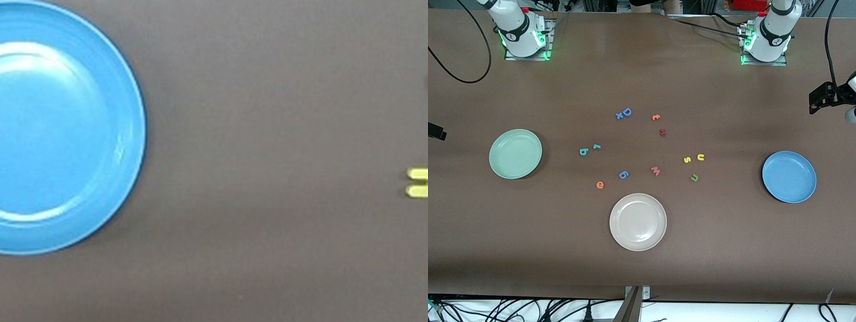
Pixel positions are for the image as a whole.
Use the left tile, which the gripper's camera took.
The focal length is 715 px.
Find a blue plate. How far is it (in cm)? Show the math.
Pixel: (21, 124)
Endpoints: (17, 0), (17, 254)
Size in pixels = 254 - 0 = 254 px
Actual size ~ 19.7 cm
Distance = focal length * actual size / size in pixels = 715 * 19.7 / 254 = 55.5 cm
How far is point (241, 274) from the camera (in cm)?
59.3
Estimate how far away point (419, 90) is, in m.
0.568
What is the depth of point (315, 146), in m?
0.575
